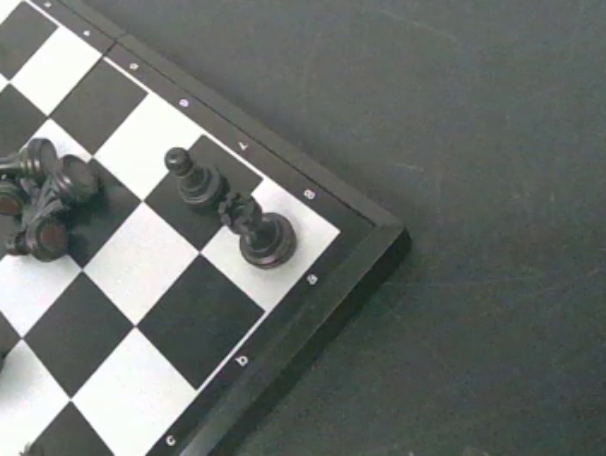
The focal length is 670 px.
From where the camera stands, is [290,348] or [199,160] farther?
[199,160]

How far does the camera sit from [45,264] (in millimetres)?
230

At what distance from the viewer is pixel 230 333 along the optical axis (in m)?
0.200

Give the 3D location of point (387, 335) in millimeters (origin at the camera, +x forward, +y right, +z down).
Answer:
(202, 25, 32)

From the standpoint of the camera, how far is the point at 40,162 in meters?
0.231

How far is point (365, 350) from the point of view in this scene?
0.664 ft

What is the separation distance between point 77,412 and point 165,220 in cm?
6.8

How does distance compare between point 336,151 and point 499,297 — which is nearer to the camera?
point 499,297

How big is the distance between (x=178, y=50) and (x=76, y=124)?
5.2 centimetres

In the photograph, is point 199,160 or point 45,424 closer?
point 45,424

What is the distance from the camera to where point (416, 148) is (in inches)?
8.82

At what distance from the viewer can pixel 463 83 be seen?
0.229 meters

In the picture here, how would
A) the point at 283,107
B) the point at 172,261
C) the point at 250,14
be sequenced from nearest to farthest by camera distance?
the point at 172,261 → the point at 283,107 → the point at 250,14

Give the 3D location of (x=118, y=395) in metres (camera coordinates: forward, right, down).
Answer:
(0.202, -0.057, 0.052)

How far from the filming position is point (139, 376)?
0.664 ft

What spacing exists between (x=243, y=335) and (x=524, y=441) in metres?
0.082

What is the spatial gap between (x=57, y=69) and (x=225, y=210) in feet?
0.419

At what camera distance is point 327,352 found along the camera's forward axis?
20.5cm

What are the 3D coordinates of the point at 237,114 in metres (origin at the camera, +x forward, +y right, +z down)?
(0.232, -0.023, -0.039)

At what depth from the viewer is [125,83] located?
25.2 centimetres

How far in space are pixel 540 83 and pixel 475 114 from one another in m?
0.022

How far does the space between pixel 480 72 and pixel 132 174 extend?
0.400 ft

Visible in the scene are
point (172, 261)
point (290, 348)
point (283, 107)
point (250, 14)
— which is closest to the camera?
point (290, 348)
